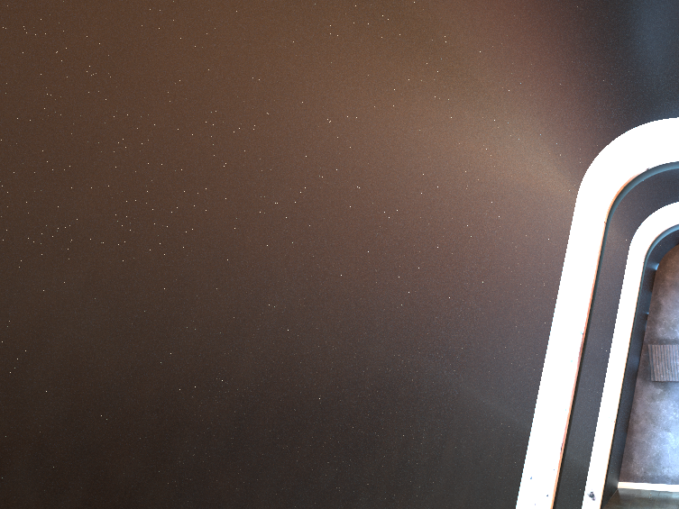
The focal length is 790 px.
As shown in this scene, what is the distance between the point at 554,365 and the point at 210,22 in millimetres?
5188

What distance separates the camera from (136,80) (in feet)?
4.27

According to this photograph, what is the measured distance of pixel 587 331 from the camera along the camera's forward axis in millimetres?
6123

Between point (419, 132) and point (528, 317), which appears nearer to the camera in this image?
point (419, 132)

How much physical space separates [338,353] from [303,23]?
94 centimetres

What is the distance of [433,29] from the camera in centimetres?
232

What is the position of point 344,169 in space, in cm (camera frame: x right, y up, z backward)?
(1, 22, -203)

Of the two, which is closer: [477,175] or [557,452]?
[477,175]

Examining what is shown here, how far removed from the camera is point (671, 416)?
33.7 feet

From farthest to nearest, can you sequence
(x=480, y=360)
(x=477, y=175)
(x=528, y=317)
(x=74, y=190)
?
(x=528, y=317) → (x=480, y=360) → (x=477, y=175) → (x=74, y=190)

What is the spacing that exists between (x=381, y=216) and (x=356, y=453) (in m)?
0.73

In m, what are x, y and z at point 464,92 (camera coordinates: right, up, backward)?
(0.44, 0.56, -2.69)

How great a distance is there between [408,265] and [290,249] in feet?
2.46

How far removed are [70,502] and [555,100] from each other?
284cm

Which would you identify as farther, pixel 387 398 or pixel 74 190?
pixel 387 398

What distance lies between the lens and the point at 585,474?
734cm

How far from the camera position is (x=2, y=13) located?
1050 mm

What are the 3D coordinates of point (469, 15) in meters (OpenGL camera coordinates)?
(0.43, 0.78, -2.50)

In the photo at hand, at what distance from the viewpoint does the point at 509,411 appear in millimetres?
4191

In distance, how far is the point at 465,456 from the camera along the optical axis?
11.8 feet

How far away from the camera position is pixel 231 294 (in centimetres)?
170

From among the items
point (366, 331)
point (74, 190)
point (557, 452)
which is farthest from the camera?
point (557, 452)

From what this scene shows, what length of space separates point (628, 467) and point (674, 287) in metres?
2.33
